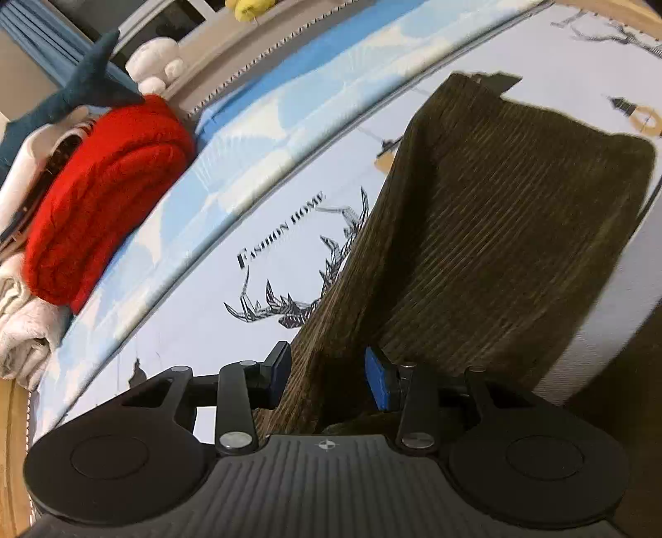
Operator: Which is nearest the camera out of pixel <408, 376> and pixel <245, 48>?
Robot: Pixel <408, 376> is nearer the lens.
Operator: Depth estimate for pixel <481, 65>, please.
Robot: That's 30cm.
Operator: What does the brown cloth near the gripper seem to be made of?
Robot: It looks like ribbed corduroy fabric.
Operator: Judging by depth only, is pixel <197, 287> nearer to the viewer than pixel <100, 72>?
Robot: Yes.
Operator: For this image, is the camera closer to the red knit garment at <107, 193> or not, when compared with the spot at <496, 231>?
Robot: No.
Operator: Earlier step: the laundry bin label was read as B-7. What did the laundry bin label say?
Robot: B-7
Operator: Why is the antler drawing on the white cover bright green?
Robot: The antler drawing isn't green; it is black on white.
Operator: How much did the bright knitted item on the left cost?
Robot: Can't tell from the photo.
